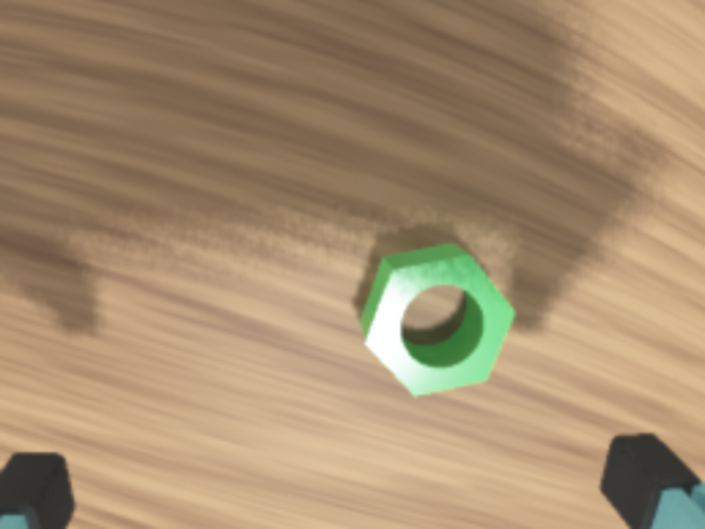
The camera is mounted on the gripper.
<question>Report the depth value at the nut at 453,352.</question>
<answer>Approximately 12.6 centimeters.</answer>
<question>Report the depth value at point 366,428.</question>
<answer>Approximately 13.6 centimeters.</answer>
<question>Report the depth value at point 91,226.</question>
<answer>Approximately 12.1 centimeters.</answer>
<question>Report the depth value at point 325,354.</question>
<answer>Approximately 13.1 centimeters.</answer>
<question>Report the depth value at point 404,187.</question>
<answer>Approximately 12.6 centimeters.</answer>
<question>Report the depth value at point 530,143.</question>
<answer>Approximately 12.6 centimeters.</answer>
